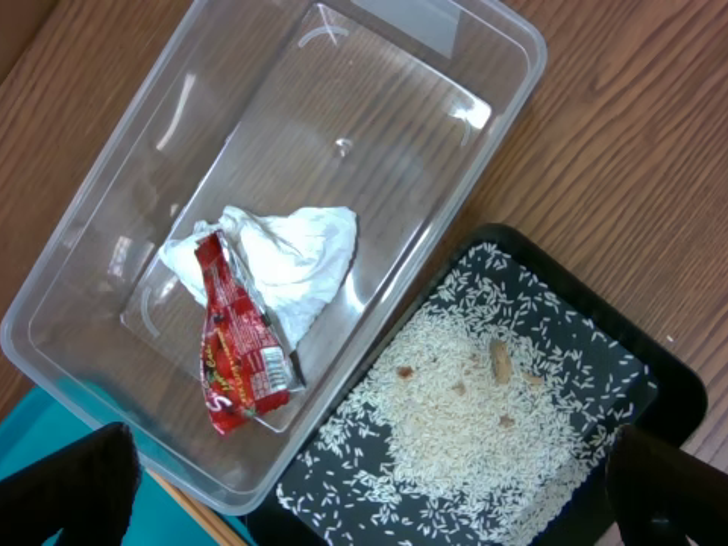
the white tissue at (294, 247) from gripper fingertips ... 0.26 metres.
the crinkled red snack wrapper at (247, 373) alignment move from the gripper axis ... Left: 0.09 metres; down: 0.14 metres.
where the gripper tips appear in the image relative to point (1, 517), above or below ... Above.
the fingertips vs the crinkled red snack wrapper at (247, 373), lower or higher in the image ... Lower.
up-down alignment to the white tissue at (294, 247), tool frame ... Down: 0.06 metres.
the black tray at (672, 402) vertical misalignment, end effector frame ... Down: 0.15 metres.
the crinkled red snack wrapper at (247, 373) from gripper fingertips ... 0.26 metres.
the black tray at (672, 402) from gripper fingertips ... 0.31 metres.
